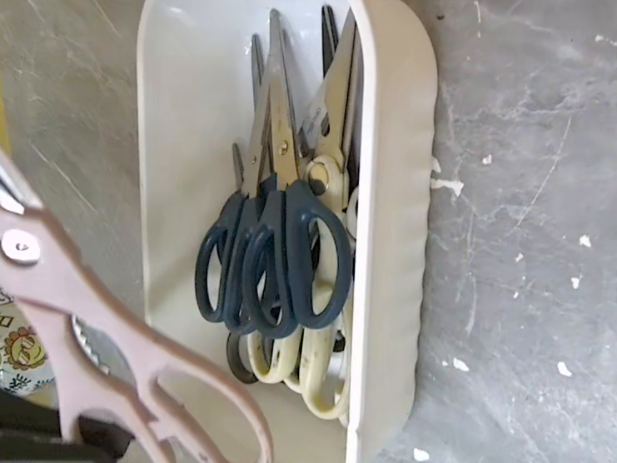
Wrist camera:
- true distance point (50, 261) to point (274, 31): 17.3 cm
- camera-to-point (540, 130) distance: 22.9 cm
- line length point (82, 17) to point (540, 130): 40.2 cm
